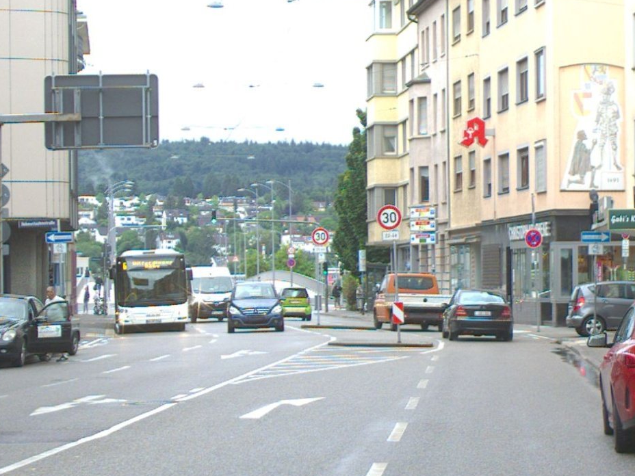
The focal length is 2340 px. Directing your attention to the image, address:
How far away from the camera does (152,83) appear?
187 feet

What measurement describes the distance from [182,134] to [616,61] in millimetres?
24172

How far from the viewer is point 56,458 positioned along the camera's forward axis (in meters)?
20.7

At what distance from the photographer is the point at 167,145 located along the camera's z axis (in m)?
56.8

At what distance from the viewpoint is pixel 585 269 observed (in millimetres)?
76873

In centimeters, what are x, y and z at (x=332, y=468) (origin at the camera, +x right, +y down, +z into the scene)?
(13, 195, 1997)

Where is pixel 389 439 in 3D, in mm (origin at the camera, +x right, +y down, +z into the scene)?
(724, 2001, 23365)

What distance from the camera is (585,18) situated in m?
76.9

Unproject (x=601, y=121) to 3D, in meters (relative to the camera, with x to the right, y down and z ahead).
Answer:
(9.30, -3.79, 76.95)

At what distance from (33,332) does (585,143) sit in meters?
32.8

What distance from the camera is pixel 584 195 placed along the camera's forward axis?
252 ft

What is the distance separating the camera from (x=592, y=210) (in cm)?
7687

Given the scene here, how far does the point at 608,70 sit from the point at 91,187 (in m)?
17.3

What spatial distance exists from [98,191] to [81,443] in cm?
5524

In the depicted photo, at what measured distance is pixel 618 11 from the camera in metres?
77.0

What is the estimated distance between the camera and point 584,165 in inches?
3028
